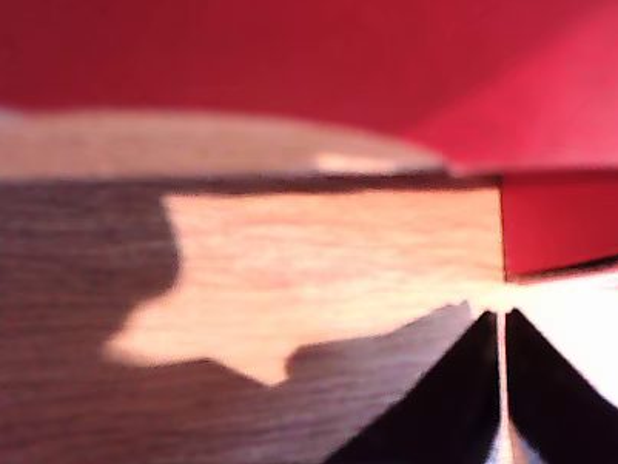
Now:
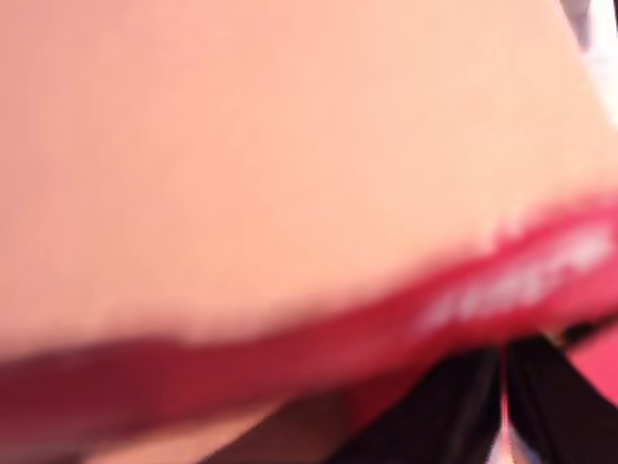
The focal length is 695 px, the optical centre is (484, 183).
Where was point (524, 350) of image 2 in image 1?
on the gripper
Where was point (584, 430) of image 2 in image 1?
on the gripper
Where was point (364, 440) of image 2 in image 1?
on the gripper
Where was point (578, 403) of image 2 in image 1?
on the gripper
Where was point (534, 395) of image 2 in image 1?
on the gripper
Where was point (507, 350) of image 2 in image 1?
on the gripper
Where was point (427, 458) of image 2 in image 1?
on the gripper
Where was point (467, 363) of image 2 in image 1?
on the gripper
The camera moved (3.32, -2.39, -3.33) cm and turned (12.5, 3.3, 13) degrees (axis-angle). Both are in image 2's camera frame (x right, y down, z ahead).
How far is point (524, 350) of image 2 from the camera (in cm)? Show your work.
Match in image 1: it moves with the camera, so can't triangulate
Estimated depth ≈ 11.1 cm
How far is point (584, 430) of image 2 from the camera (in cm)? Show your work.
Match in image 1: it moves with the camera, so can't triangulate
Estimated depth ≈ 8.6 cm
